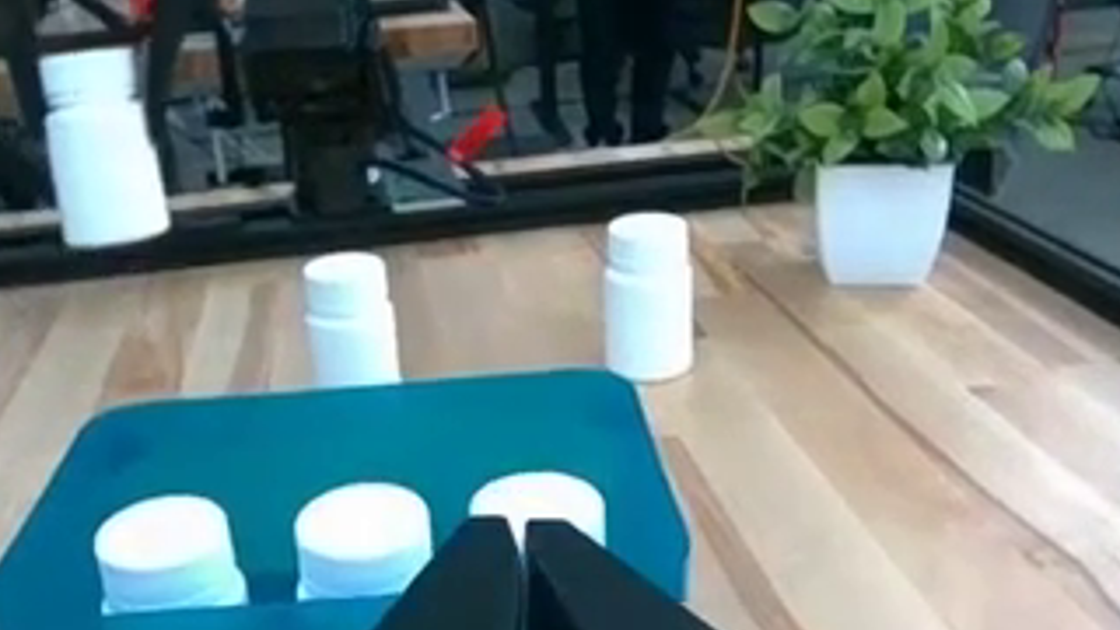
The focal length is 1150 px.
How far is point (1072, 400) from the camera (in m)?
0.479
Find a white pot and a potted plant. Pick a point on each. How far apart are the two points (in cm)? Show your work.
White pot: at (883, 201), depth ~ 58.1 cm
Potted plant: at (901, 89), depth ~ 55.4 cm
Difference across the image ~ 5.0 cm
Depth difference = 58.1 - 55.4 = 2.7 cm
Distance = sqrt(difference across the image**2 + depth difference**2) = sqrt(5.0**2 + 2.7**2) = 5.7 cm
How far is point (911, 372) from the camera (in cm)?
51.6
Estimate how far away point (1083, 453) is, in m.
0.440
